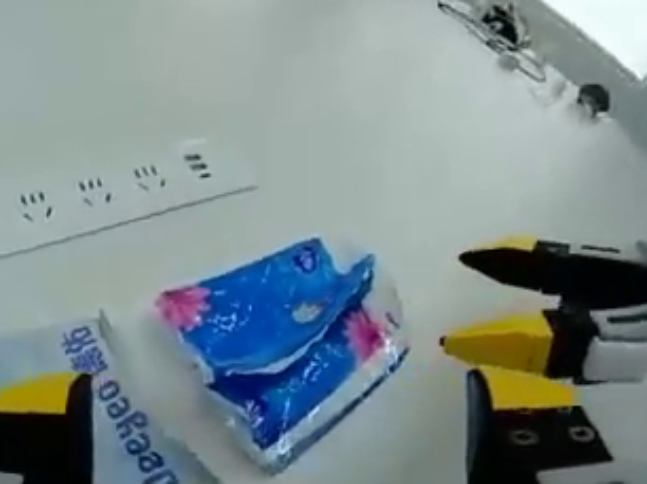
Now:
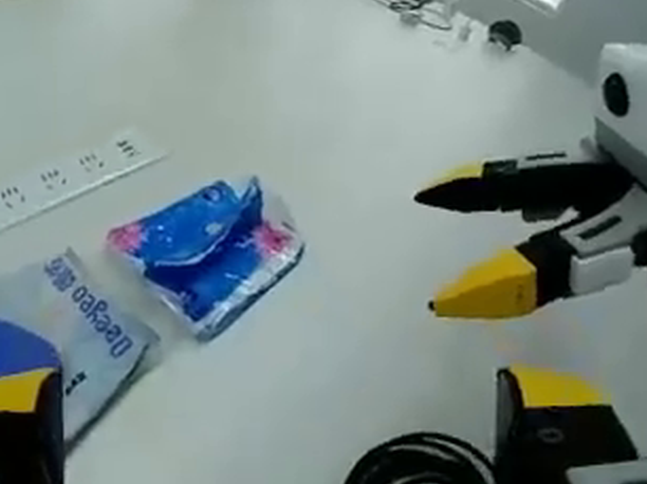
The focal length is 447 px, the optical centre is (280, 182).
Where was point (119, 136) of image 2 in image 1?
[188, 147]
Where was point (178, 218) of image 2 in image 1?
[256, 288]
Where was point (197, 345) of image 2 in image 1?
[261, 480]
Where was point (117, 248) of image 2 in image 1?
[168, 322]
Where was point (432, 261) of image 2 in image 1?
hidden
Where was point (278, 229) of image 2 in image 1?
[378, 321]
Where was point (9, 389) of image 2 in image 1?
on the gripper
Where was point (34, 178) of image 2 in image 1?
[69, 185]
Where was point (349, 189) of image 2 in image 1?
[456, 272]
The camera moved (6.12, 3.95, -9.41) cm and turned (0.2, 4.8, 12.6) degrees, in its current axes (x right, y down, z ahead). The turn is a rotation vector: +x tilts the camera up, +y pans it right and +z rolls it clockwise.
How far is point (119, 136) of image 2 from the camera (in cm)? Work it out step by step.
Same point in image 1: (188, 147)
Lens distortion: too large to triangulate
Estimated depth ≈ 43.7 cm
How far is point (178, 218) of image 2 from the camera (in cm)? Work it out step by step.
Same point in image 1: (256, 288)
Lens distortion: small
Without the rotation = (256, 288) rotated by (-0.2, -4.8, -12.6) degrees = (243, 297)
Shift in y = 297 − 218 = 79 px
Pixels from centre = 297 − 182 = 115 px
Depth = (focal length × move down − pixels from centre × move ahead) ÷ shift = (447 × 3.95 − 115 × (-9.41)) ÷ 79 = (1765.65 − (-1082.15)) ÷ 79 = 2847.8 ÷ 79 = 36.0 cm
